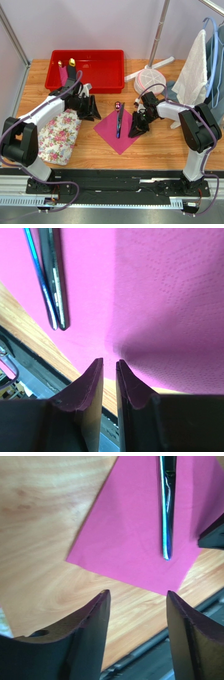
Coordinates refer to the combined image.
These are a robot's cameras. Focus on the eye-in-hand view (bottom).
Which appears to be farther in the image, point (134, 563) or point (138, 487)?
point (134, 563)

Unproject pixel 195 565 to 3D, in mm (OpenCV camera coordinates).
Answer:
(143, -4, 331)

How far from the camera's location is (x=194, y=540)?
0.30m

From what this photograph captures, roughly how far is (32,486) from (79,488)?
0.04 meters

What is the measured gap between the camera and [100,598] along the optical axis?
123 mm

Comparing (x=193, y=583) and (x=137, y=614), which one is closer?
(x=137, y=614)

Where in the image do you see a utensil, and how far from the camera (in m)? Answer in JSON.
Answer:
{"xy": [167, 512], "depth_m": 0.245}

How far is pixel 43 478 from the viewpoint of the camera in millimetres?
177

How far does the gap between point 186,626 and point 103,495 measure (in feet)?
0.53

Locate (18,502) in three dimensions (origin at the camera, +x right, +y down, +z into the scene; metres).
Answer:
(-0.075, -0.054, 0.177)

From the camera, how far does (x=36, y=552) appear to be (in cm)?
20.1

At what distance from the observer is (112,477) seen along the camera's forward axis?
20.2 centimetres

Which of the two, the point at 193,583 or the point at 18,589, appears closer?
the point at 18,589

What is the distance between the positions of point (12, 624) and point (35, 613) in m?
0.02

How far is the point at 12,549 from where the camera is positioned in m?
0.19

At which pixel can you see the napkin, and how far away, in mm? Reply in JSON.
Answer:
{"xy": [134, 535], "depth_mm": 243}

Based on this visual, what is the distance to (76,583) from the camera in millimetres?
236

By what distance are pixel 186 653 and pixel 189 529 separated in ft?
0.78

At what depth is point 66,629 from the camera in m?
0.08
